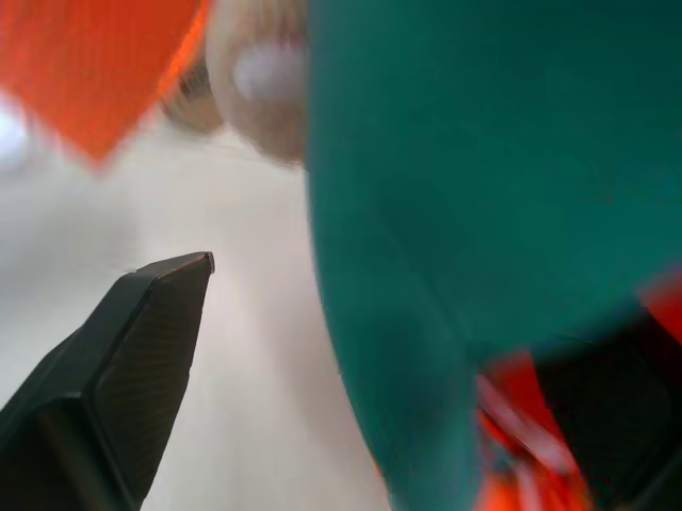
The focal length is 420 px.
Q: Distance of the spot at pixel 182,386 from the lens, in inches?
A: Roughly 3.1in
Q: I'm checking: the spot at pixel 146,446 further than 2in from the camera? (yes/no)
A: Yes
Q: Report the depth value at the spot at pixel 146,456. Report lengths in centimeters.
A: Roughly 6.5cm
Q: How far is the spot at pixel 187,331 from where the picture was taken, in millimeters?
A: Roughly 78mm
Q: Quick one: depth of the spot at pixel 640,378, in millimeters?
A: Roughly 61mm
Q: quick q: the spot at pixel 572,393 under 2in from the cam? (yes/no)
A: No
